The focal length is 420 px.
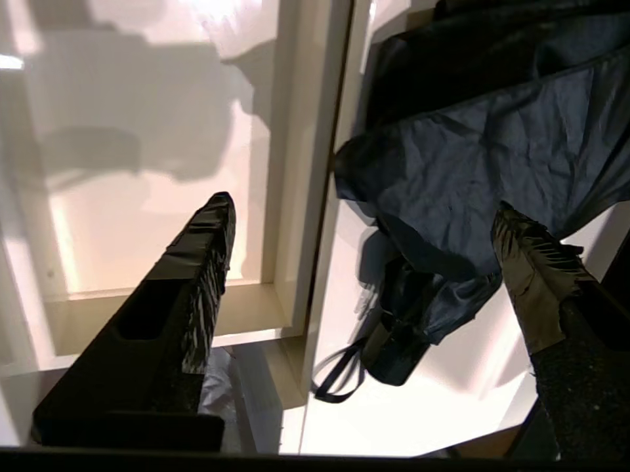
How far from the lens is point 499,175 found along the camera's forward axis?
0.184 m

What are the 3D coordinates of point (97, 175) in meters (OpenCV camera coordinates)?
(-0.161, -0.045, 0.316)

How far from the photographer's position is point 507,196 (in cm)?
18.9

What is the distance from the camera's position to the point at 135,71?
0.289 m

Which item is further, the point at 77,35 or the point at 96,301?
the point at 96,301

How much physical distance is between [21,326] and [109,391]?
25.0 cm

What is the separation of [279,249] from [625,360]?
0.335 meters

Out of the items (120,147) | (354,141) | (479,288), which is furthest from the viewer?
(120,147)

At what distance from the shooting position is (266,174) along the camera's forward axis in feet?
1.182

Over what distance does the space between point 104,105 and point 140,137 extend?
3.1cm

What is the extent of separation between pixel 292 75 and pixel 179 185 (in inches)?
4.88

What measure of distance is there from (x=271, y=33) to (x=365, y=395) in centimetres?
29.6

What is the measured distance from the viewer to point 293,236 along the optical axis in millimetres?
367

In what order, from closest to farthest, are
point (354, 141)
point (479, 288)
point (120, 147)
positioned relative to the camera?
point (354, 141)
point (479, 288)
point (120, 147)

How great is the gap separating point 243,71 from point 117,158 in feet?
0.371

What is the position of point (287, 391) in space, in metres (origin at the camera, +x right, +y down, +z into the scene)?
(-0.023, 0.127, 0.344)

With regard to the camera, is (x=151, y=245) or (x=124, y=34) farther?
(x=151, y=245)

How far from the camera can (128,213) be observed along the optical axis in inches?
13.33

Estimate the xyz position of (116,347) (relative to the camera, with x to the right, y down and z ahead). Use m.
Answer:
(-0.033, 0.019, 0.071)

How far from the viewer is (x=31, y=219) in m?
0.275

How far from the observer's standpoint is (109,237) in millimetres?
343

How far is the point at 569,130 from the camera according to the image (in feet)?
0.568
